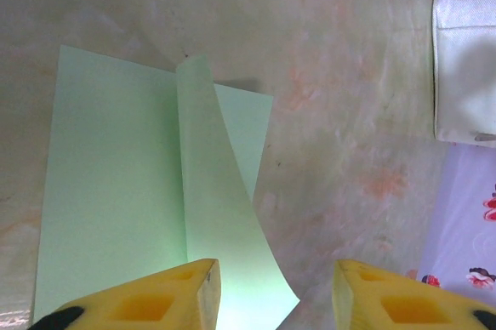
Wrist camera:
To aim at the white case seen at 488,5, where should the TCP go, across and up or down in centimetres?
right 23.0, up 3.4

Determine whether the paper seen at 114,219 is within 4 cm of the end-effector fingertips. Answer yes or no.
no

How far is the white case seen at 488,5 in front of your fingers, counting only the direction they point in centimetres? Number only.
33.1

